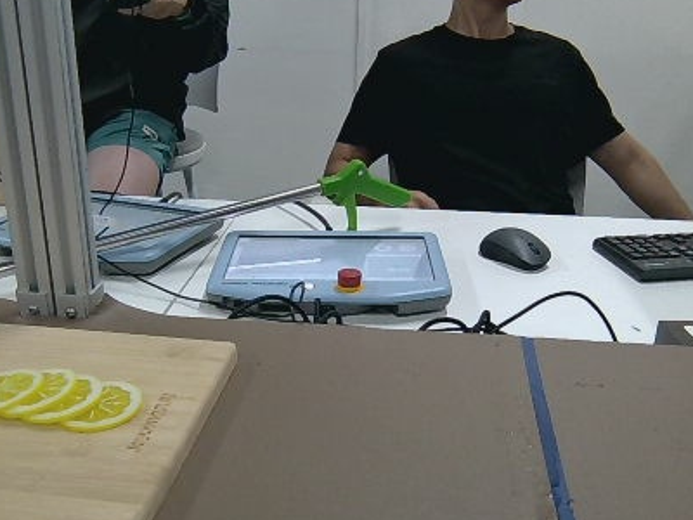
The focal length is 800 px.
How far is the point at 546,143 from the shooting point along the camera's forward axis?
1.502m

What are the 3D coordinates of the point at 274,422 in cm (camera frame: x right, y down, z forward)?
(-5.0, 11.2, 55.0)

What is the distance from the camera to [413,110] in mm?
1509

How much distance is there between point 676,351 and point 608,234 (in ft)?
2.034

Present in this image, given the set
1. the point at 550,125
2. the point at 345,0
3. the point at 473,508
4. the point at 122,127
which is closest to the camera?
the point at 473,508

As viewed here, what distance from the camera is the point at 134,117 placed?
5.360 ft

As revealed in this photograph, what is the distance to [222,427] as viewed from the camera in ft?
1.784

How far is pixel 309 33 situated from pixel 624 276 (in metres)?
1.628

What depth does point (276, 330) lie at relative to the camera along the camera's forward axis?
684mm

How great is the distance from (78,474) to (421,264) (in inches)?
25.41

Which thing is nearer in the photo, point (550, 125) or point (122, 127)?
point (550, 125)

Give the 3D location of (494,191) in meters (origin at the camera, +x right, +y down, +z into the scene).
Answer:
(0.278, -0.128, 1.518)

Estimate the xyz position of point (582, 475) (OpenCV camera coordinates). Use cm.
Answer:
(14.9, 13.6, 50.1)

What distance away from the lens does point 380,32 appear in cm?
246.2

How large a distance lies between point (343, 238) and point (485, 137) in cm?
49.2

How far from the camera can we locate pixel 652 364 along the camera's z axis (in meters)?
0.643

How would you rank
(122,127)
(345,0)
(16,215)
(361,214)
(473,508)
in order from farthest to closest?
(345,0), (122,127), (361,214), (16,215), (473,508)

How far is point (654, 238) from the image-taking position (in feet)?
3.924

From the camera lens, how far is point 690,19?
7.862 ft

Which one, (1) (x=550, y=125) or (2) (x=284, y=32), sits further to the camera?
(2) (x=284, y=32)

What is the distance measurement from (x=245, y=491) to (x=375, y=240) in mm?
683

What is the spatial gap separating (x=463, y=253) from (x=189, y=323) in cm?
57.4

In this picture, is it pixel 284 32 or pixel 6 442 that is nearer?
pixel 6 442
